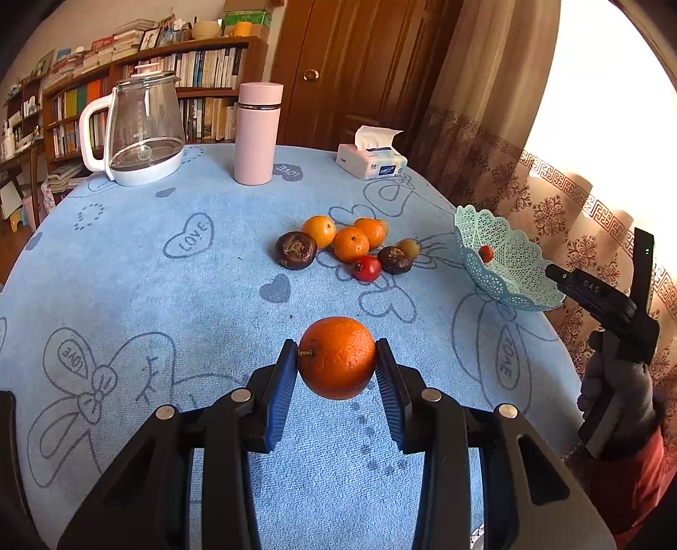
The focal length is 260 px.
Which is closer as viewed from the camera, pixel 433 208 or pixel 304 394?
pixel 304 394

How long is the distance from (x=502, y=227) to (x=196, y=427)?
490 mm

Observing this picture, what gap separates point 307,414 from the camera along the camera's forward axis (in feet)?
0.540

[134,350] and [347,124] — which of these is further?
[347,124]

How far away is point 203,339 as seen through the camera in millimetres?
186

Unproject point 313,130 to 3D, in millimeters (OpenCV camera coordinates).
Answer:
(-119, -775, 1201)

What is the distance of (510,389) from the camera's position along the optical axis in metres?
0.207

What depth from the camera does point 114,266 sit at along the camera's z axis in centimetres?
20.2

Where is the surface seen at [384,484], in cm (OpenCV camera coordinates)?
(3.3, 13.9, 13.3)

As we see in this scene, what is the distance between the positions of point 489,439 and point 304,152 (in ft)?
1.878

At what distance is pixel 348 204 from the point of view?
383mm

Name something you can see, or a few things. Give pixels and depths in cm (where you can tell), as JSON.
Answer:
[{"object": "glass kettle", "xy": [140, 126]}, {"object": "blue tablecloth", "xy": [169, 296], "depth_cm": 20.3}, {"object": "pink flask", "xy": [256, 135], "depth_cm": 32.3}, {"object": "tissue box", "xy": [372, 160], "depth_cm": 45.5}, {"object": "basket", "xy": [516, 262], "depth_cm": 37.6}]

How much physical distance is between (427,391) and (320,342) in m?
0.048

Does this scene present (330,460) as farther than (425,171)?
No

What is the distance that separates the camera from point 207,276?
233 mm

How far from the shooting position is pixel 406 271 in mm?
293

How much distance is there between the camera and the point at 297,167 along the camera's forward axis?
1.498 ft

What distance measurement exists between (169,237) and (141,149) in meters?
0.192
